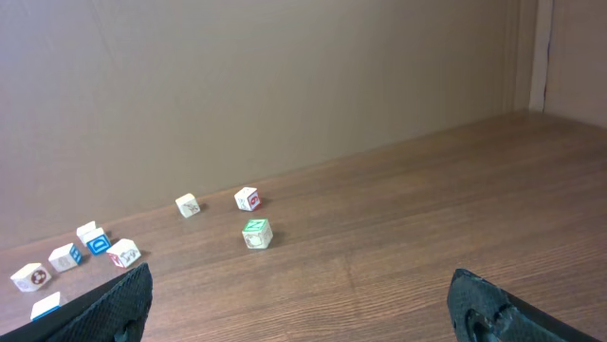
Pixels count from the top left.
- the spot at (492, 97) depth beyond the spot at (565, 247) (mm): 319
- the spot at (459, 227) distance to camera (mm): 371
- the spot at (72, 114) to the spot at (459, 227) straight line (mm): 651
- camera proximity the spot at (510, 96) vs the spot at (72, 114): spot at (72, 114)
- depth to the spot at (122, 215) (mm): 635
- camera depth of the spot at (373, 166) (mm): 570
- est. distance the spot at (492, 97) to the spot at (510, 96) (mm): 40
